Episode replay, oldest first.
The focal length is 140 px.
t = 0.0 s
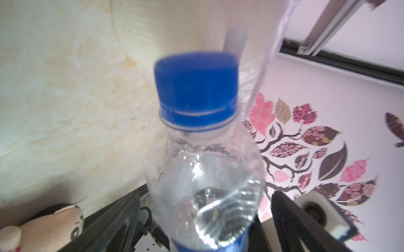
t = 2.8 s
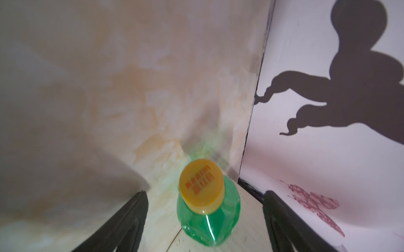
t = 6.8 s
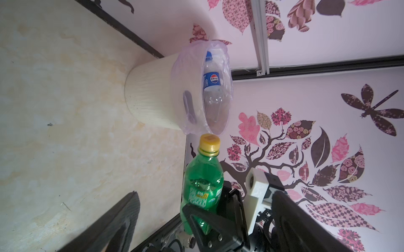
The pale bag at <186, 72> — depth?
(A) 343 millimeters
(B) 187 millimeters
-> (A)
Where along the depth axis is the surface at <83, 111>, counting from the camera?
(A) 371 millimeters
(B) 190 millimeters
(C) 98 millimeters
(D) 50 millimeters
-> (A)
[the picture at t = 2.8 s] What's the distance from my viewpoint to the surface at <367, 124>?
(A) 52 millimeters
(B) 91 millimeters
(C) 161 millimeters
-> (C)
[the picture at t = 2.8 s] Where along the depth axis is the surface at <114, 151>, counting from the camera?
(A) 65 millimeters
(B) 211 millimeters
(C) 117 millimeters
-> (A)
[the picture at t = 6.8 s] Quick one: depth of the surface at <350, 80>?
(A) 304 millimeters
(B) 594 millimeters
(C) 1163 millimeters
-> (B)
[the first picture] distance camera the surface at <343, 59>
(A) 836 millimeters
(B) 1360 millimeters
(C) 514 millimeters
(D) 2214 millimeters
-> (C)
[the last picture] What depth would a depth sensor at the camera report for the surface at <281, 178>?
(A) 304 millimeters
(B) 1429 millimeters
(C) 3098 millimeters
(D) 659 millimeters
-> (D)
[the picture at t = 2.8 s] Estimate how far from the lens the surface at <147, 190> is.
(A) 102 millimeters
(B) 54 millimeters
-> (A)
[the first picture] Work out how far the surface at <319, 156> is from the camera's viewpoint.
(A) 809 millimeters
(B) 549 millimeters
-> (B)
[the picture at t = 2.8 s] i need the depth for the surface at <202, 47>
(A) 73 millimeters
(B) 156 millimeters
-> (A)
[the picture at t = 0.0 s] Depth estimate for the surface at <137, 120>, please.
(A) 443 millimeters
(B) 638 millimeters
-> (A)
